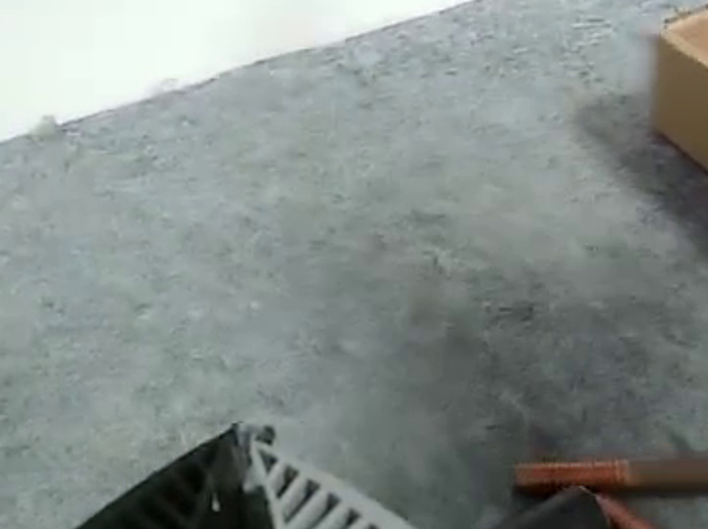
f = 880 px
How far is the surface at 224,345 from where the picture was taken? It's about 29.6 centimeters away.
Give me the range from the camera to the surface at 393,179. The camera is 35.9 centimeters from the surface at 393,179.
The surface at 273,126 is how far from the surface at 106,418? approx 17.7 centimeters
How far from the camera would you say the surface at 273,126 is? Roughly 40.7 centimeters from the viewpoint.
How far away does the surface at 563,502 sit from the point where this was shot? I'd estimate 21.6 centimeters.
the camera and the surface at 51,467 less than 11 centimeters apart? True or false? false
